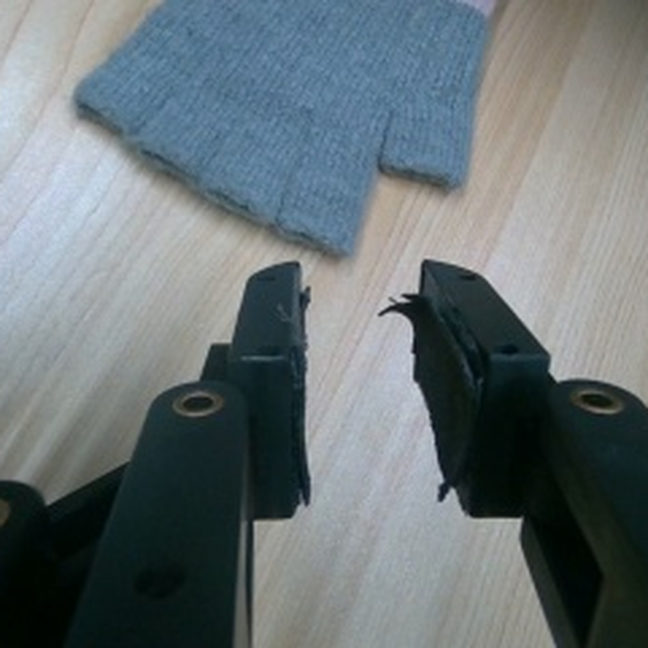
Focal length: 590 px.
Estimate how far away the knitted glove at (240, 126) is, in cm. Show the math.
True size ≈ 11.9 cm
Endpoints: (109, 126), (471, 126)
Size in pixels = 471 − 109 = 362 px
Depth = focal length × true size ÷ size in pixels = 590 × 11.9 ÷ 362 = 19.4 cm
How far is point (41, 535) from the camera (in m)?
0.061
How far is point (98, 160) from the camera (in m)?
0.169
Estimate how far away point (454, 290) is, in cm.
9.7
